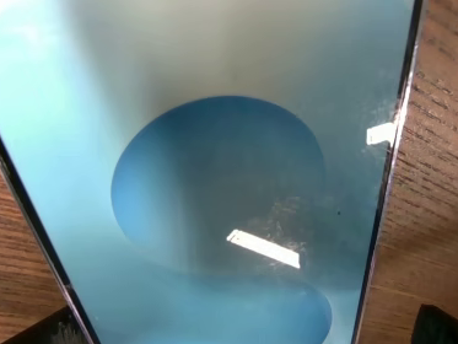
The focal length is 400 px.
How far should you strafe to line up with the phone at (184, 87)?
0.012m left.
